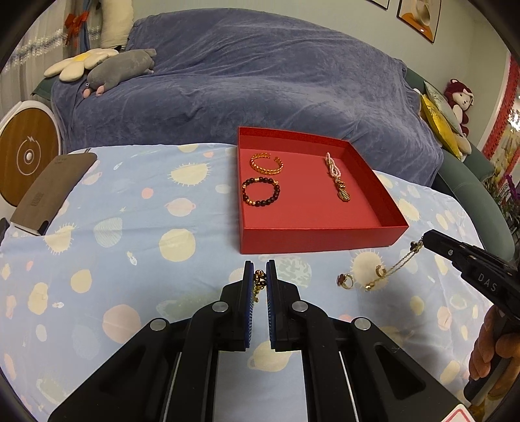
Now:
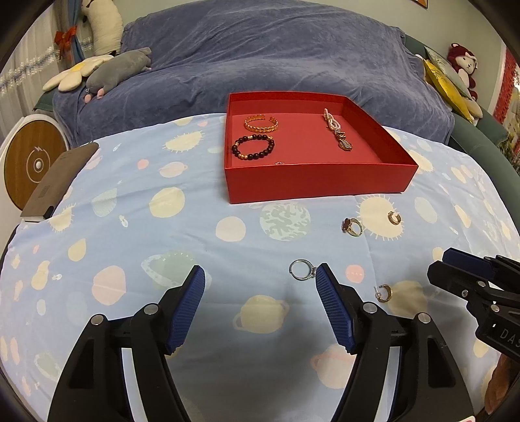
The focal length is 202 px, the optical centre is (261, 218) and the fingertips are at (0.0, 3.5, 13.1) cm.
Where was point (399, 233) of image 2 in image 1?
[383, 285]
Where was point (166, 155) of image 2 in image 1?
[172, 187]
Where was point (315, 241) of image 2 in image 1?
[314, 293]
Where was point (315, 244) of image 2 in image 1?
[314, 296]
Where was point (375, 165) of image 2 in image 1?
[370, 229]
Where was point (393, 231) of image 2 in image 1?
[378, 284]
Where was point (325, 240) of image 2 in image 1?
[322, 292]
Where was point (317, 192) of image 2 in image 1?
[317, 247]
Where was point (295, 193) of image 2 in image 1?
[299, 247]
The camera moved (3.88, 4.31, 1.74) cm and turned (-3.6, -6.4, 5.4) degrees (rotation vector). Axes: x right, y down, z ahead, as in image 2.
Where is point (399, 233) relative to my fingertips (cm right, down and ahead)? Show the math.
Same point in image 1: (383, 285)
Lens distortion: too large to triangulate
Estimated depth ≈ 19.6 cm
Right of the camera ≈ 16.2 cm
Down from the camera ≈ 1.8 cm
From the fingertips = (right, down, depth) - fingertips = (16.2, 1.8, 19.6) - (0.0, 3.5, 13.1) = (16.2, -1.7, 6.5) cm
Between the fingers? no
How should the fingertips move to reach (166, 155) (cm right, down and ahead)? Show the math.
Same point in image 1: (172, 187)
Lens distortion: too large to triangulate
Estimated depth ≈ 27.2 cm
Right of the camera ≈ -14.4 cm
Down from the camera ≈ -9.5 cm
From the fingertips = (right, down, depth) - fingertips = (-14.4, -9.5, 27.2) - (0.0, 3.5, 13.1) = (-14.4, -13.0, 14.1) cm
Between the fingers? no
